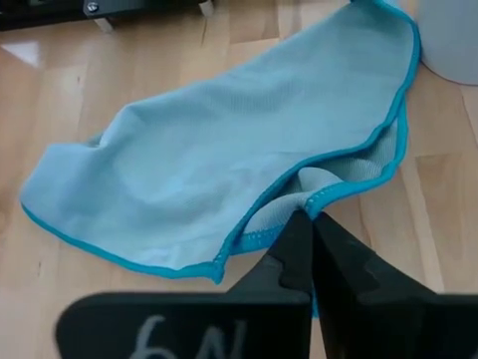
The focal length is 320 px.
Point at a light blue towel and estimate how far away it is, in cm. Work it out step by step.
Location: (274, 139)
Endpoints: (74, 245), (416, 65)
Apparent span = sqrt((416 - 74)^2 + (245 - 65)^2) = 386 px
Real span: about 29.3 cm
Depth = focal length * real span / apparent span = 320 * 29.3 / 386 = 24.3 cm
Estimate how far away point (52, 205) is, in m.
0.231
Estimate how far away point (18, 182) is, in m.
0.277
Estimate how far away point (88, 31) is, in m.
0.329
